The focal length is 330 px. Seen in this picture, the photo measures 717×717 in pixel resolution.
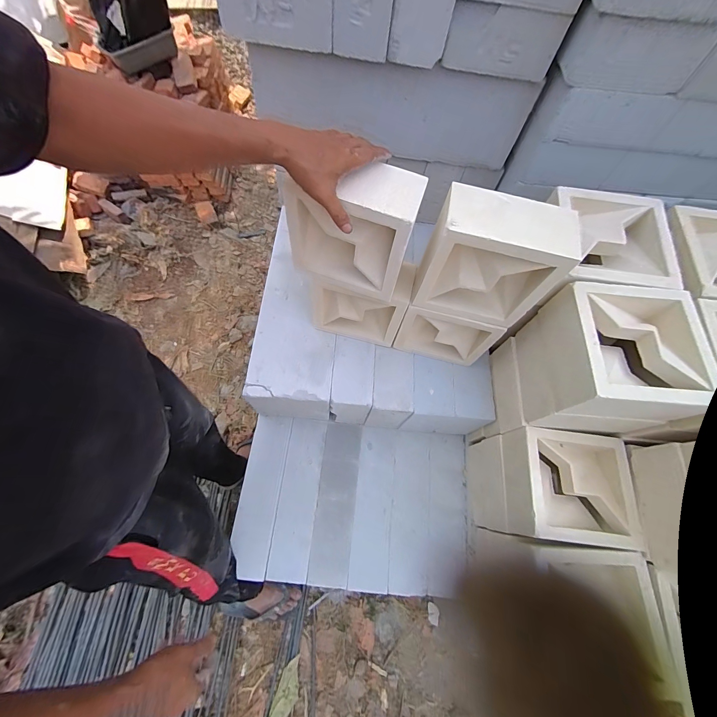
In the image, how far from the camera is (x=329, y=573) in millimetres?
769

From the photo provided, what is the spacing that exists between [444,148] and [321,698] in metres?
1.542

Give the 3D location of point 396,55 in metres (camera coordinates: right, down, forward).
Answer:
(0.069, -0.547, 0.592)

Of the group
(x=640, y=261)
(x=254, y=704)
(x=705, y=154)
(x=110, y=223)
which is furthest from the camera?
(x=110, y=223)

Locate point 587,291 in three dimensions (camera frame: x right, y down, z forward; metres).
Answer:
(0.364, -0.107, 0.523)

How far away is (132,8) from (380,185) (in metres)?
1.484

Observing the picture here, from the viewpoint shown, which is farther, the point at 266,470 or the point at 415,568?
the point at 266,470

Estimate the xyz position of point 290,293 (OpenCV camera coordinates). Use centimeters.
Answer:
(-17.1, -16.3, 83.0)

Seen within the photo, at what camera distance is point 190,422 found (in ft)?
2.383

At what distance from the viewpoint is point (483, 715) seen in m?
0.927

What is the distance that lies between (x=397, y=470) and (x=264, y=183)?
158.2 centimetres

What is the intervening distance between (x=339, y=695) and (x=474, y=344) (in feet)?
3.643

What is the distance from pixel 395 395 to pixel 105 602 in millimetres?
1136

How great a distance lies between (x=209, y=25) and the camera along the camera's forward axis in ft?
6.243

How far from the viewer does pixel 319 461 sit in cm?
87.4

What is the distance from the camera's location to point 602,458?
25.34 inches

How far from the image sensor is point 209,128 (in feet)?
1.170

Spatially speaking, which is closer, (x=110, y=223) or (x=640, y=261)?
(x=640, y=261)

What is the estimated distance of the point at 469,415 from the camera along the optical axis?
29.73 inches

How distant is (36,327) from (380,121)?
767 millimetres

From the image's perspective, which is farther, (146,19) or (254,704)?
(146,19)

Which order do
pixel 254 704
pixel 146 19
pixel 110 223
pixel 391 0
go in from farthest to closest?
pixel 110 223 → pixel 146 19 → pixel 254 704 → pixel 391 0

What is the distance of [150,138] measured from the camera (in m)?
0.335
